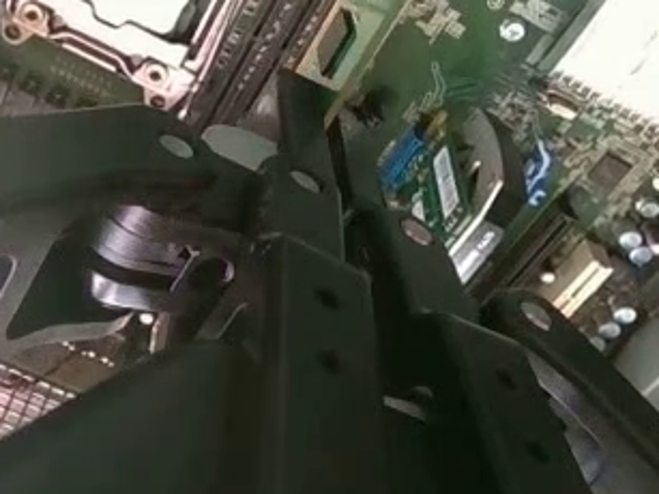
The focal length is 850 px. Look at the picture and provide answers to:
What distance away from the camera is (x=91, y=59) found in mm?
284

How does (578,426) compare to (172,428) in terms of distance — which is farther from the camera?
(578,426)

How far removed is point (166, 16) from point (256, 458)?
0.225 meters

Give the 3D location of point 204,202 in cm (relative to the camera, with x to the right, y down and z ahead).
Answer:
(-1.8, -0.6, 12.2)

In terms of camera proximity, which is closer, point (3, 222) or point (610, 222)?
point (3, 222)

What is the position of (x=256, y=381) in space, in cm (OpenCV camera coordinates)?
(-0.7, 1.3, 8.4)

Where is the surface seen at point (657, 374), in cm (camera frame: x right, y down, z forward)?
(12.3, 4.7, 33.7)

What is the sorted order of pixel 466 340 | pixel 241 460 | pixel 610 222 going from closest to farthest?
pixel 241 460 → pixel 466 340 → pixel 610 222

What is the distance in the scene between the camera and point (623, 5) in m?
0.266

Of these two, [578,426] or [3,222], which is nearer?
[3,222]

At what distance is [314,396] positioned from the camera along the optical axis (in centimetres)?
8.2

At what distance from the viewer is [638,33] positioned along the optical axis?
0.888ft

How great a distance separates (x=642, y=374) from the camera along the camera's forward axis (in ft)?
1.130

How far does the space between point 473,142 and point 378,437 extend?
0.195 meters

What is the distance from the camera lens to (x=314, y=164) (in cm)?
13.6

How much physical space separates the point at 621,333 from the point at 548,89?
0.376 feet

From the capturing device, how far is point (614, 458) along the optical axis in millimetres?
111

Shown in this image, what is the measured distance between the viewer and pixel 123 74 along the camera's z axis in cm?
28.8

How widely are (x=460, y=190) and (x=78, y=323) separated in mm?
163

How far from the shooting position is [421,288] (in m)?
0.120

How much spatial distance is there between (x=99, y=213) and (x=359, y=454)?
0.050m

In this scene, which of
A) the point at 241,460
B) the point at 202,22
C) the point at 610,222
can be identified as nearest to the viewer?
the point at 241,460
